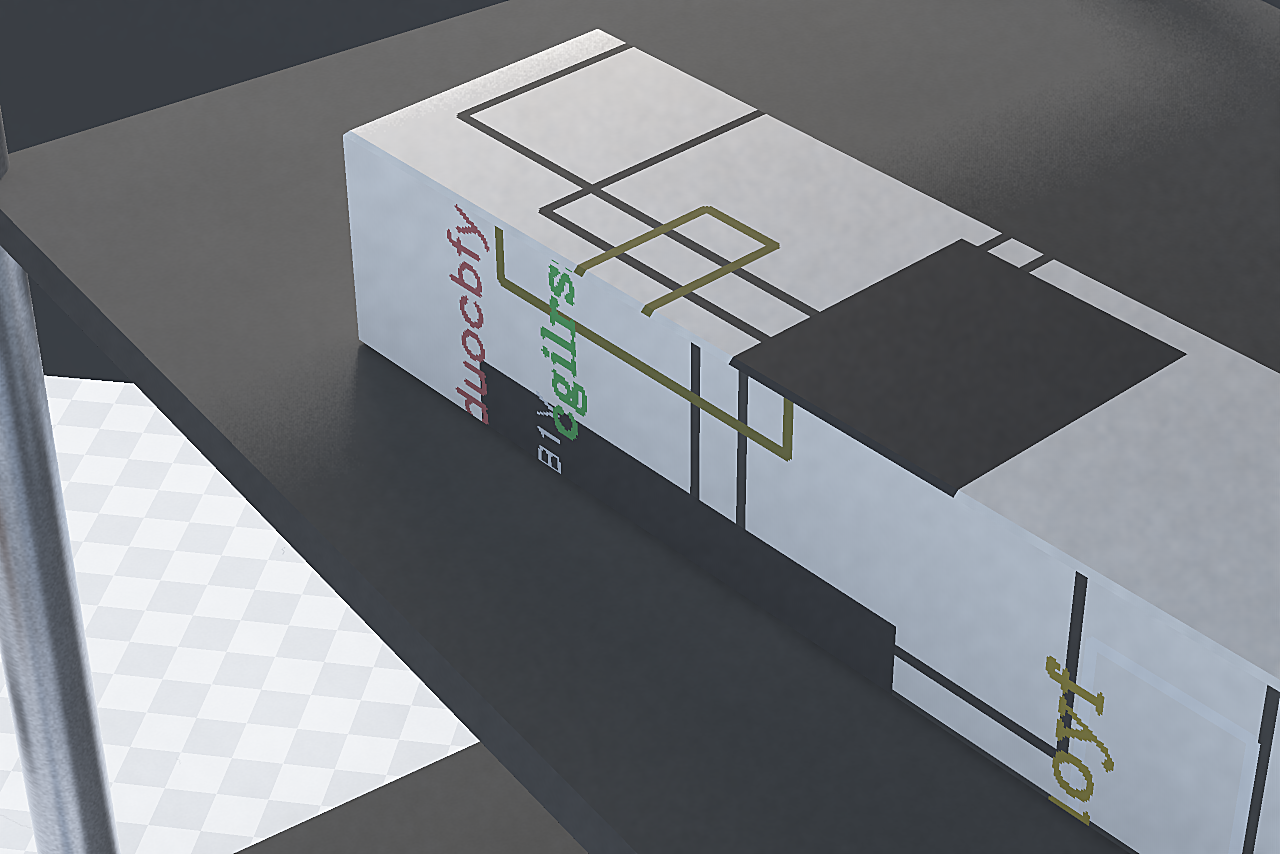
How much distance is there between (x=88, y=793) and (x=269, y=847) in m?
0.057

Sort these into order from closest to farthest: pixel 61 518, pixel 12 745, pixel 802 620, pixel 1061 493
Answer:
pixel 1061 493 → pixel 802 620 → pixel 61 518 → pixel 12 745

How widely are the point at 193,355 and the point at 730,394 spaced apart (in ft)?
0.343

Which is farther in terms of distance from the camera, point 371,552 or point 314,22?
point 314,22

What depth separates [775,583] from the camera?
358 millimetres

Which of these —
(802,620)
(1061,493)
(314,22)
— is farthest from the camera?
(314,22)

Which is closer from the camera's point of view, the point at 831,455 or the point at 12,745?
the point at 831,455

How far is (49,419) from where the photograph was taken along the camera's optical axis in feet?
1.619

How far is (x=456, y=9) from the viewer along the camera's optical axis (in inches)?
34.24

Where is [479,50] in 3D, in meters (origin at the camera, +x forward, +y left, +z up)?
(0.498, 0.030, 0.069)

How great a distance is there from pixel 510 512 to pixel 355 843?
0.222 meters

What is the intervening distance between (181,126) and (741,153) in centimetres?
12.9

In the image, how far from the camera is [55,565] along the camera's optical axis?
1.660 feet

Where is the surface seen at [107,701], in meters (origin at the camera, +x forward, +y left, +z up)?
(0.637, 0.126, -0.065)

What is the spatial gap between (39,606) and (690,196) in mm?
189

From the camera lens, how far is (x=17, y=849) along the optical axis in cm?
59.6

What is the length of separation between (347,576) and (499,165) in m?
0.063

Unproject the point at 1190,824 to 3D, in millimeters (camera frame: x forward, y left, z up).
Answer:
(313, -64, -46)

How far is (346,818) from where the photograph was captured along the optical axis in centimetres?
59.1

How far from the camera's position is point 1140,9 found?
510 millimetres

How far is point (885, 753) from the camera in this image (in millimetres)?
340

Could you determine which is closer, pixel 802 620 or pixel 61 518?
pixel 802 620

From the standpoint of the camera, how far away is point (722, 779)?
1.102 ft
